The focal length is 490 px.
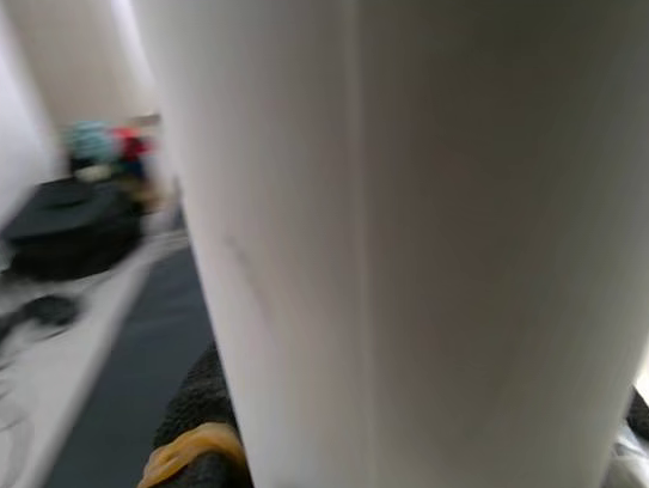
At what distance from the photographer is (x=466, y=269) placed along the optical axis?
0.159ft

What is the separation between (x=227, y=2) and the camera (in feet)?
0.15

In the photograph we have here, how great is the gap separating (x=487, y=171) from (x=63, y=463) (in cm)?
31.3

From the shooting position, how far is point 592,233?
0.05 m

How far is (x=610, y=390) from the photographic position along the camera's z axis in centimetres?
5.9

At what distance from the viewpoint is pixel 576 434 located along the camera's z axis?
6.0 centimetres

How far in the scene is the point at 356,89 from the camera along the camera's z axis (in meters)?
0.04

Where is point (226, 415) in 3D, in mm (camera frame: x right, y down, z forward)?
(-14, 24, 69)

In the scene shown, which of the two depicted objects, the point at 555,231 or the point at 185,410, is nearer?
the point at 555,231

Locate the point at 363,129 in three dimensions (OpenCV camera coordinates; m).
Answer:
(0.004, -0.011, 0.046)

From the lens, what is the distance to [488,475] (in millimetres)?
60

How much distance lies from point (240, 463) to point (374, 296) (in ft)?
0.12

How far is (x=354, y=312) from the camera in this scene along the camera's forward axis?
52 mm

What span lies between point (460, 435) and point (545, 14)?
46 mm

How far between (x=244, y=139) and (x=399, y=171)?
16 mm

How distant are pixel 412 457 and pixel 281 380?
1.9 cm

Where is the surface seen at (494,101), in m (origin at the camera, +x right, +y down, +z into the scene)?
(0.016, -0.013, 0.044)

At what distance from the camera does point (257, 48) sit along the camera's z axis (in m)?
0.05

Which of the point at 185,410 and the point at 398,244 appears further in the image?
the point at 185,410
